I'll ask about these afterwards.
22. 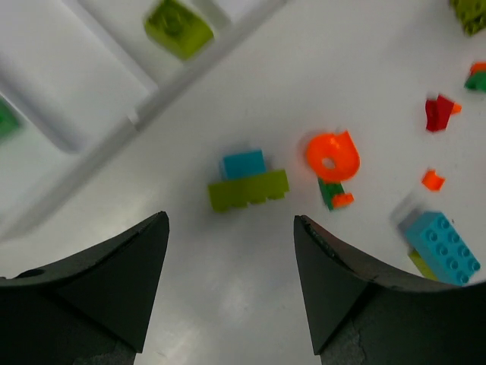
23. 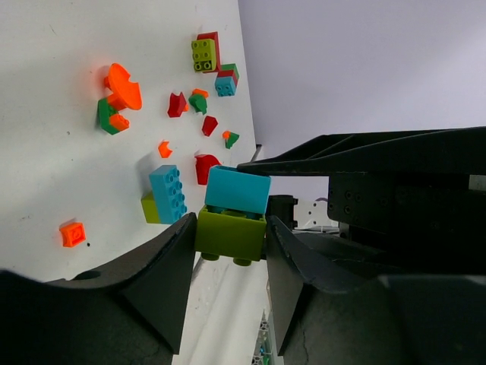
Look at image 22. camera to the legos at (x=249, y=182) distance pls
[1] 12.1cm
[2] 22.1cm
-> 2
